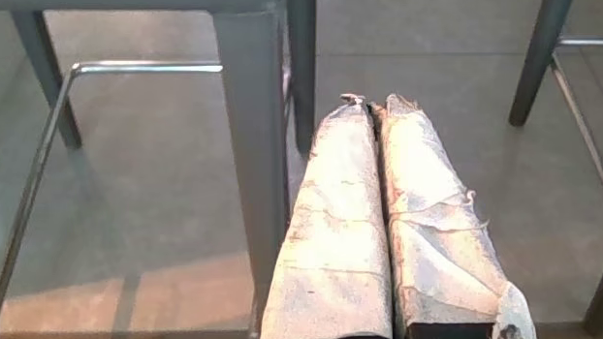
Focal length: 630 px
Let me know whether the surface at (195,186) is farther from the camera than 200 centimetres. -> no
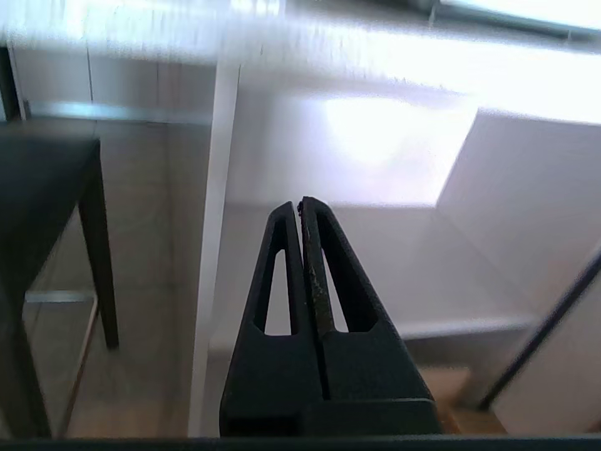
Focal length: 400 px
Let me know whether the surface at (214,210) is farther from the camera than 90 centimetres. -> no
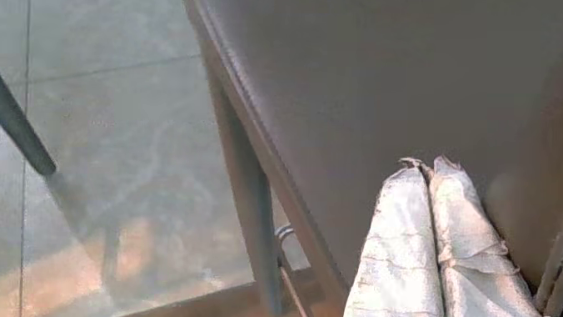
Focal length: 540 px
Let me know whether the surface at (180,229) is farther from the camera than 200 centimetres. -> no
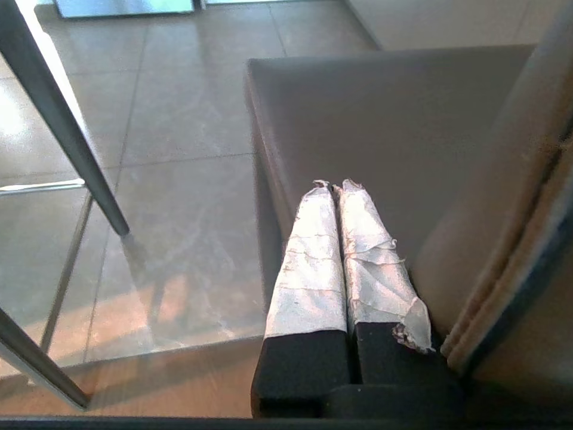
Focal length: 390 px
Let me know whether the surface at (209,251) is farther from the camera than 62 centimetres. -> yes
